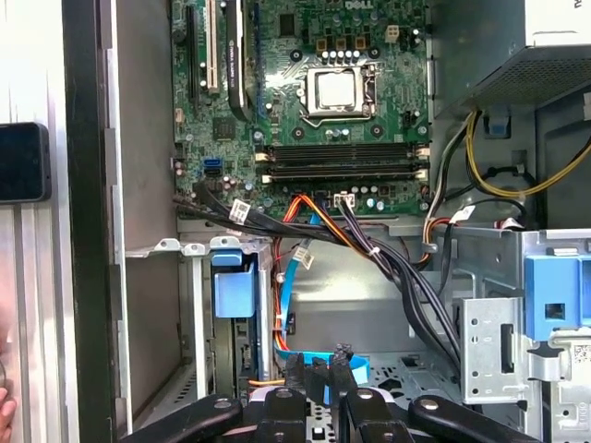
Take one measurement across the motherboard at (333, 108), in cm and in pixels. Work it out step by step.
True size ~ 24.3 cm
Edge pixels: (174, 108), (427, 108)
Size in the image = 427 - 174 = 253 px
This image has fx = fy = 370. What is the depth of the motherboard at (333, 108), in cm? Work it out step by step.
Distance from the camera = focal length * true size / size in the image = 370 * 24.3 / 253 = 35.5 cm
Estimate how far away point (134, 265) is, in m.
0.269
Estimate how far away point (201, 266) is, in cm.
21.9
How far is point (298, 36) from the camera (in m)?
0.350
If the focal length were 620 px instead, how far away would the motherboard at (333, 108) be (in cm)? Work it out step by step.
Distance from the camera = focal length * true size / size in the image = 620 * 24.3 / 253 = 59.5 cm
